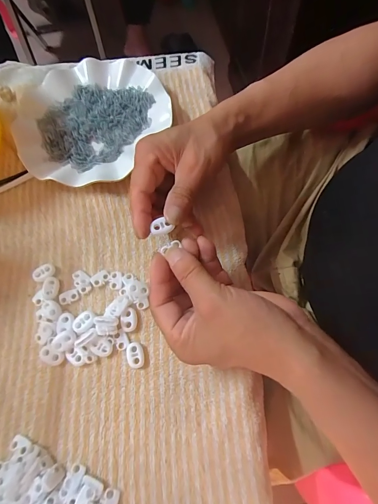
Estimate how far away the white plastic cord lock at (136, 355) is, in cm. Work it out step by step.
Edge pixels: (135, 342), (135, 369)
True size ≈ 2.5 cm
Size in the image = 369 - 342 = 27 px
Focal length ≈ 300 px
Distance from the camera = focal length × true size / size in the image = 300 × 2.5 / 27 = 27.8 cm
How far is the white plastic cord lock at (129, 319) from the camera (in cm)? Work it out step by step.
Edge pixels: (129, 307), (129, 332)
True size ≈ 2.4 cm
Size in the image = 332 - 307 = 25 px
Distance from the camera = focal length × true size / size in the image = 300 × 2.4 / 25 = 28.8 cm
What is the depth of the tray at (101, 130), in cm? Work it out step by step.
Edge pixels: (11, 123), (172, 123)
True size ≈ 19.5 cm
Size in the image = 172 - 11 = 161 px
Distance from the camera = focal length × true size / size in the image = 300 × 19.5 / 161 = 36.3 cm
